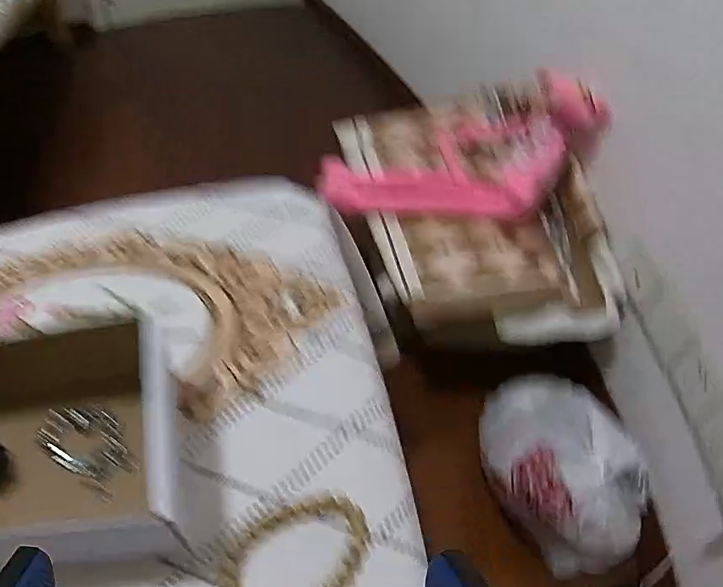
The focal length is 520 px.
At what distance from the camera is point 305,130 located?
1382 millimetres

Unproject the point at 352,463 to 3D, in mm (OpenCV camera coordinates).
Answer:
(-4, 99, 296)

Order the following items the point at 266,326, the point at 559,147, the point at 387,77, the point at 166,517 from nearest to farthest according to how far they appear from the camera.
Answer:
the point at 166,517
the point at 266,326
the point at 559,147
the point at 387,77

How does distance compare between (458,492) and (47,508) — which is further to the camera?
(458,492)

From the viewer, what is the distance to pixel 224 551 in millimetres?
250

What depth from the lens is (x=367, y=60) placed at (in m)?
1.686

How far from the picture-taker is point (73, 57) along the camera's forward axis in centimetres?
176.5

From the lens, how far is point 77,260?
1.254ft

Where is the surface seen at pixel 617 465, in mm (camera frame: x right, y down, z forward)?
(353, 202, 615)

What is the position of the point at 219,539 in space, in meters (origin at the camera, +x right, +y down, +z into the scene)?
(-0.075, 0.133, 0.254)

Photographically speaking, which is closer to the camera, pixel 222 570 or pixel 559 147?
pixel 222 570

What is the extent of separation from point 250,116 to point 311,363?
1.240 metres

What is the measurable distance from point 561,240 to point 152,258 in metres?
0.644

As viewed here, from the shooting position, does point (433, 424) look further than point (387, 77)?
No

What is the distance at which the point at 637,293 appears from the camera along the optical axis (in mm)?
728

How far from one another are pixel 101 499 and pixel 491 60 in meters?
1.066

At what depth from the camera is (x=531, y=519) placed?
24.36 inches

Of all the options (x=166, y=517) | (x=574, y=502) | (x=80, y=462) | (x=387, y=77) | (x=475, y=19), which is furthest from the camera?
(x=387, y=77)

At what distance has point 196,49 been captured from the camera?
5.794 ft

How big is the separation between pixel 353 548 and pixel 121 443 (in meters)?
0.152

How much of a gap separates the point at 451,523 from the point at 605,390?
14.14 inches

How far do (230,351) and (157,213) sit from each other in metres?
0.165

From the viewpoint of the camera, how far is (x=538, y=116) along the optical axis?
2.619 ft
